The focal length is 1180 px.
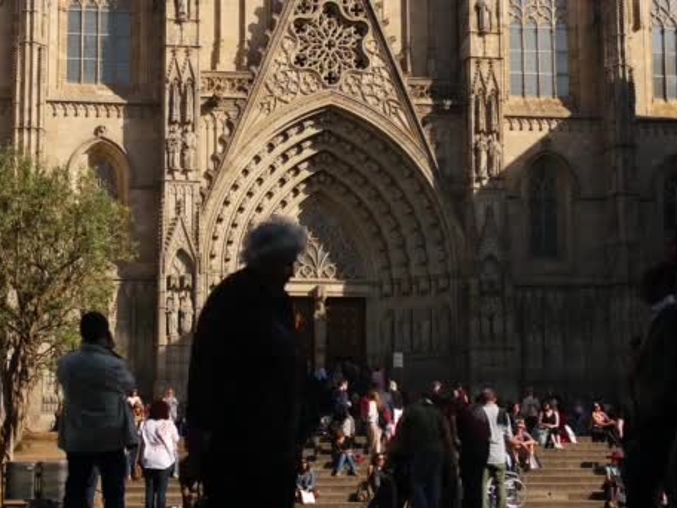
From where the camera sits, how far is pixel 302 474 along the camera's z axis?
71.5 feet

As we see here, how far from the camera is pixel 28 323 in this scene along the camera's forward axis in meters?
26.4

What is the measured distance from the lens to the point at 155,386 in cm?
3276

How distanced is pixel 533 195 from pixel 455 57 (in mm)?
4945

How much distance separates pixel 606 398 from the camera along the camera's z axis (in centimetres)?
3529

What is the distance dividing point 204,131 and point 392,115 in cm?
566

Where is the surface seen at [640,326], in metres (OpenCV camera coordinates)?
(8.98, 2.14, 35.21)

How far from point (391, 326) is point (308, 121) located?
6.78m

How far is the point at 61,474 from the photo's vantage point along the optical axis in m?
17.1

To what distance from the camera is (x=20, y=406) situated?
26.1 meters

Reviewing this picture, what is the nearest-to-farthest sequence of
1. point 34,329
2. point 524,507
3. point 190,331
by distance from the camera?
point 524,507 → point 34,329 → point 190,331

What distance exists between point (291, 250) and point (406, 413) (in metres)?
8.11

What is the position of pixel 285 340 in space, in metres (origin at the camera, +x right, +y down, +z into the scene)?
(-0.27, 0.44, 6.01)

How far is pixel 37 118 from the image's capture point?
33.5 metres

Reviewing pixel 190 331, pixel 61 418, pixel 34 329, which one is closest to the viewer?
pixel 61 418

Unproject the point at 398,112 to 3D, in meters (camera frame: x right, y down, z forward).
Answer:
(1.80, -4.25, 35.41)

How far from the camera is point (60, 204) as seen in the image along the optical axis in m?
27.0

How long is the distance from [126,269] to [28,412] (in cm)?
497

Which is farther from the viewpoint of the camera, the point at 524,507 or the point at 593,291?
the point at 593,291

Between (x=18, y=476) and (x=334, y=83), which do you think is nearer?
(x=18, y=476)

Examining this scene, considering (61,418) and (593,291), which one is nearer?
(61,418)

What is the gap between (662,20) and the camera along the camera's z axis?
1531 inches

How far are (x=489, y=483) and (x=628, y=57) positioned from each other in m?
22.7
